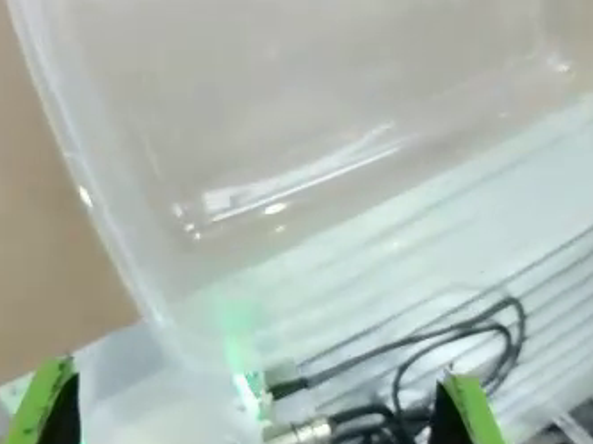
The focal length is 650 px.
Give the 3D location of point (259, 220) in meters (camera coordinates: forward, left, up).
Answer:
(0.371, 0.021, 0.001)

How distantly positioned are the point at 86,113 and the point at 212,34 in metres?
0.077

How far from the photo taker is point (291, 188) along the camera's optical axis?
1.220 ft

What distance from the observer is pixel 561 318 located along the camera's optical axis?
27.84 inches

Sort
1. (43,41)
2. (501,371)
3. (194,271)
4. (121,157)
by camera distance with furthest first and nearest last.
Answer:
(501,371) → (194,271) → (121,157) → (43,41)

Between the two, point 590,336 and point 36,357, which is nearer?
point 36,357

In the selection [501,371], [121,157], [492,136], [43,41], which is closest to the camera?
[43,41]

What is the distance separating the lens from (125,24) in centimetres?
30.8

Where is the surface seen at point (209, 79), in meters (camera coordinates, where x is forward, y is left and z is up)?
(0.333, 0.045, 0.075)

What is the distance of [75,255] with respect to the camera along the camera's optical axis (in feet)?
1.115

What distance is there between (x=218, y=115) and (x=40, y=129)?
3.73 inches

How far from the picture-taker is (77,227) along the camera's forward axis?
33.5 cm

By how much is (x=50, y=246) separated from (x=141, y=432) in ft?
0.564

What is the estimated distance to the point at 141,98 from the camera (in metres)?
0.324

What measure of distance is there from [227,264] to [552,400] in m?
0.566

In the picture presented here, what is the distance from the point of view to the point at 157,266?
0.359 m

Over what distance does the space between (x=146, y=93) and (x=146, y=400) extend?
0.809 feet

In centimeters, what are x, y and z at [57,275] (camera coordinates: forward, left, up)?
(34.0, 13.2, -3.0)

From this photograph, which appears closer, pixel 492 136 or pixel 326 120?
pixel 326 120

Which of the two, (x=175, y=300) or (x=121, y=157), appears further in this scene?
(x=175, y=300)

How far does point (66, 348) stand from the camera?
35.7 centimetres

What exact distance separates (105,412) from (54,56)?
0.933ft

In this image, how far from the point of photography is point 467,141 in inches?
15.96
